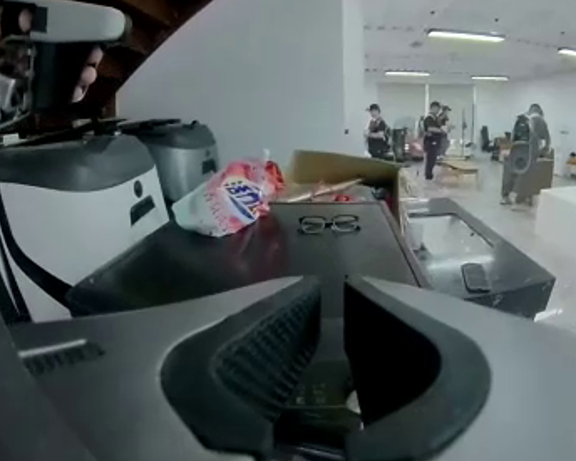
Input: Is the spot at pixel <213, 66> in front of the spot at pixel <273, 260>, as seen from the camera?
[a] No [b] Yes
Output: a
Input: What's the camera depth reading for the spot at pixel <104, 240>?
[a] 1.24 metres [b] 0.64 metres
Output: b
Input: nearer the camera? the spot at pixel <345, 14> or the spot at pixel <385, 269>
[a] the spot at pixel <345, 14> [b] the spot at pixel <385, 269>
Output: b
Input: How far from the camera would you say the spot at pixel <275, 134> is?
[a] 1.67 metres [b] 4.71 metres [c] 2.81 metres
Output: a
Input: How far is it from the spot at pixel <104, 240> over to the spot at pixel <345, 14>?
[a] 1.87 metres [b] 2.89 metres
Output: a
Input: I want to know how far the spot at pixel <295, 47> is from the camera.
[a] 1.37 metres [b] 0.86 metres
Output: a
